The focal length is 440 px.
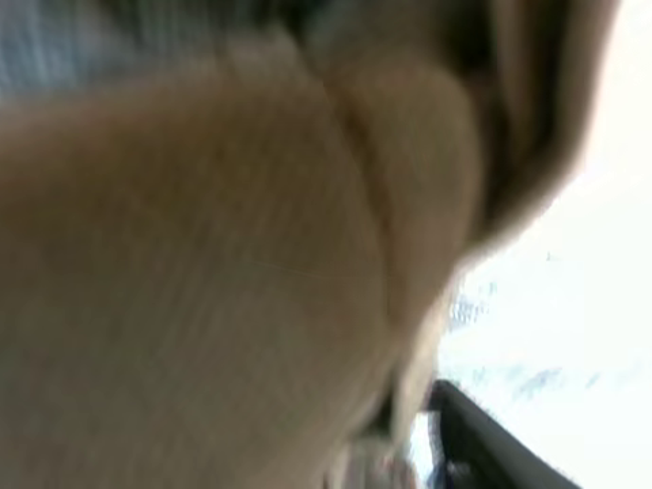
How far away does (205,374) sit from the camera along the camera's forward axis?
0.061 meters

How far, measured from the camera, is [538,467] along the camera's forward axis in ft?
0.196

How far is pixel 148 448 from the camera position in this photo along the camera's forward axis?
0.060m

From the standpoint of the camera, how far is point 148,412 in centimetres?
6.0

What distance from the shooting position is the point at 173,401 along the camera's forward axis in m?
0.060
